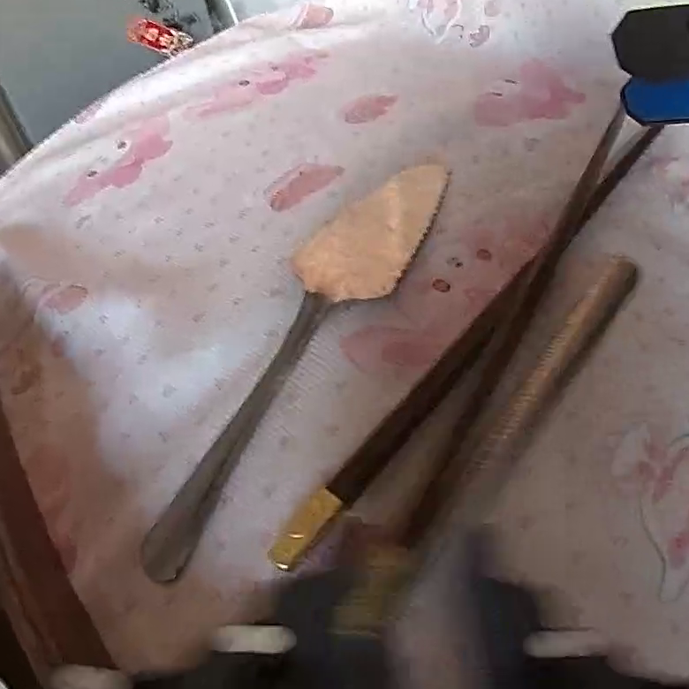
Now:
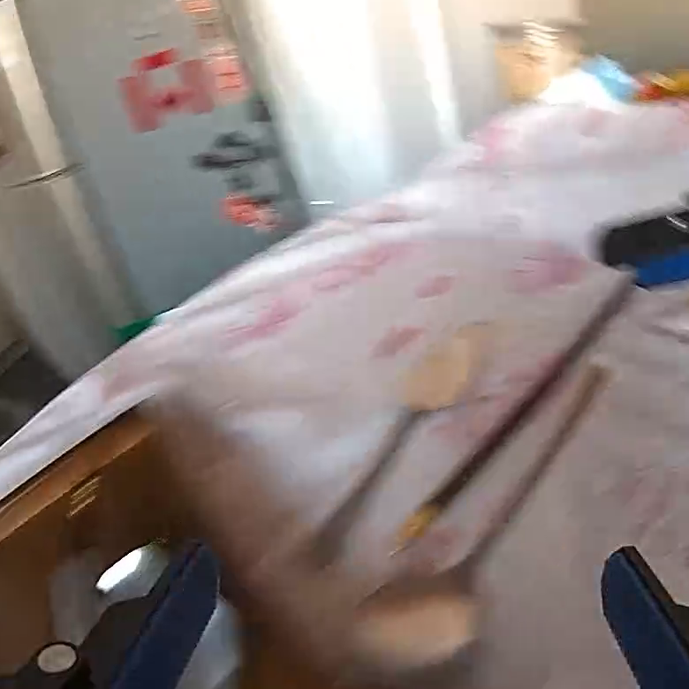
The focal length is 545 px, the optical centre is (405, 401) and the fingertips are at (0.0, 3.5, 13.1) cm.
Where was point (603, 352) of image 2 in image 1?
[623, 230]
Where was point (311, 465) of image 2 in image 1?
[161, 393]
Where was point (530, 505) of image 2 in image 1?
[514, 487]
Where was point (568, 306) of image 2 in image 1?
[559, 149]
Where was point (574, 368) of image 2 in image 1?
[579, 250]
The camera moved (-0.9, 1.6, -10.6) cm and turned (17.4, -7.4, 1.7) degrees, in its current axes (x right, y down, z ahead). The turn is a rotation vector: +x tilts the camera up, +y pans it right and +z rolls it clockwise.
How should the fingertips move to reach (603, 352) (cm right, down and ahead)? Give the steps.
In image 1: (623, 230)
Lens distortion: large, but it has little effect on this depth
Corrected for the turn = (623, 230) rotated by (-17.4, 7.4, -1.7) degrees = (694, 389)
Shift in x = 694 - 603 = 91 px
Pixels from centre = 694 - 405 = 289 px
Depth = (focal length * move right - pixels from centre * move ahead) / shift = (545 * (-0.9) - 289 * (-10.6)) / 91 = (-490.5 - (-3063.4)) / 91 = 2572.9 / 91 = 28.3 cm
Right of the camera ≈ 10.8 cm
Down from the camera ≈ -2.6 cm
Offset = (right, down, depth) - fingertips = (10.8, -2.6, 28.3) - (0.0, 3.5, 13.1) = (10.8, -6.1, 15.2) cm
Between the fingers? no
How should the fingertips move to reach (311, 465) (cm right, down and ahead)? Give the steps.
In image 1: (161, 393)
Lens distortion: large, but it has little effect on this depth
Corrected for the turn = (161, 393) rotated by (-17.4, 7.4, -1.7) degrees = (235, 566)
Shift in y = 566 - 465 = 101 px
Pixels from centre = 566 - 401 = 165 px
Depth = (focal length * move down - pixels from centre * move ahead) / shift = (545 * 1.6 - 165 * (-10.6)) / 101 = (872 - (-1749)) / 101 = 2621 / 101 = 26.0 cm
Right of the camera = (x - centre x) * depth / focal length = (311 - 405) * 26.0 / 545 = -4.5 cm
Down from the camera = (y - centre y) * depth / focal length = (465 - 401) * 26.0 / 545 = 3.1 cm
Offset = (right, down, depth) - fingertips = (-4.5, 3.1, 26.0) - (0.0, 3.5, 13.1) = (-4.5, -0.4, 12.9) cm
Between the fingers? no
